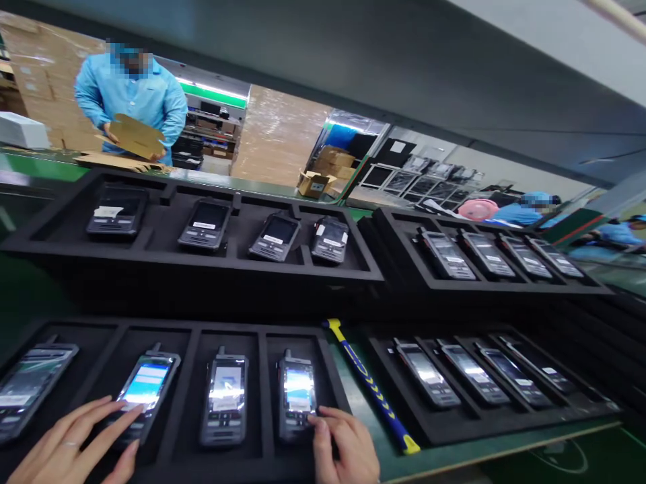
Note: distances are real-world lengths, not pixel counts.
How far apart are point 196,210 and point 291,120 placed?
342.1 cm

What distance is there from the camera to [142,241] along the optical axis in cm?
22.0

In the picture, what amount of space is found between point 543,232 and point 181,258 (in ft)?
2.813

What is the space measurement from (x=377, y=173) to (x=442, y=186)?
63.75 inches

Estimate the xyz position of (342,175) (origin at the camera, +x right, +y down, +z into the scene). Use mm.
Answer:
(277, -1446, 3699)

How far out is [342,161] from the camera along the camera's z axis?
3.686 metres

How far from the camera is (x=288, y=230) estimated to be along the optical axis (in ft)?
1.160

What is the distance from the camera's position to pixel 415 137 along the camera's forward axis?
5629 mm

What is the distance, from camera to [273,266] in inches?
11.49

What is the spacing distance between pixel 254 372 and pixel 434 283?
0.330 meters

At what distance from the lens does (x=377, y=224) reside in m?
0.486

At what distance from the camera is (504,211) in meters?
3.146

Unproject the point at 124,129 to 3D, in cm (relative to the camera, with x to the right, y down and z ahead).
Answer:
(-106.1, -82.1, 89.1)

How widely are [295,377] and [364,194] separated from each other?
1.523 m

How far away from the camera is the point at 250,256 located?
294mm

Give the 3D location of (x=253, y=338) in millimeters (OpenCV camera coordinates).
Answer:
(-124, 230, 372)

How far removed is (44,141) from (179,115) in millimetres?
737

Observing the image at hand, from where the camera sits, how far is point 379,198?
1.698 metres
